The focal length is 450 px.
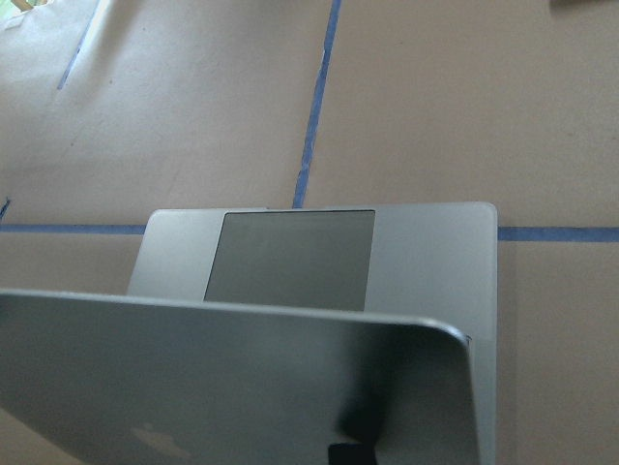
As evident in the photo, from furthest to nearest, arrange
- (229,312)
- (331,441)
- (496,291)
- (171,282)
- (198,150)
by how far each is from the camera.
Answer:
1. (198,150)
2. (171,282)
3. (496,291)
4. (331,441)
5. (229,312)

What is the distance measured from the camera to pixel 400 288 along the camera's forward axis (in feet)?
1.00

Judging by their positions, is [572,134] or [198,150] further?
[198,150]

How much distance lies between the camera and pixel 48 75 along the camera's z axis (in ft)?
2.10

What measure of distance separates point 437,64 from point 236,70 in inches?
8.49

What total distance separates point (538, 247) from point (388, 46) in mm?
231

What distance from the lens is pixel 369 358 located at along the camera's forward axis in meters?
0.11

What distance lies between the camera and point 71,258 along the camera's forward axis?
459 millimetres

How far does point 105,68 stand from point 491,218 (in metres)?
0.53

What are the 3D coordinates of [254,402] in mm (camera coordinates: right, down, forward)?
(-18, 55, 144)

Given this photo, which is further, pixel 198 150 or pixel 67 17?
pixel 67 17

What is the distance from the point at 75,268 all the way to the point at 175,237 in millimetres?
128

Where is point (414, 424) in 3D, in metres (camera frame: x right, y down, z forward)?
(0.029, 0.053, 0.123)

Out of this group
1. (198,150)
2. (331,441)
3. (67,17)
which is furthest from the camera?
(67,17)

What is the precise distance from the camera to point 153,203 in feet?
1.47

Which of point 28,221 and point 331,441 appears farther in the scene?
point 28,221

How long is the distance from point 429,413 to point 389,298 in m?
0.19

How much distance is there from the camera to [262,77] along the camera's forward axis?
462 mm

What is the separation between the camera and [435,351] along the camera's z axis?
0.337 feet

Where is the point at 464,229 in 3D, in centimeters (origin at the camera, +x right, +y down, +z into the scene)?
(10.5, -0.1, 30.5)

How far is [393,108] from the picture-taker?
38.1cm

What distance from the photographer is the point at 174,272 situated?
15.27 inches
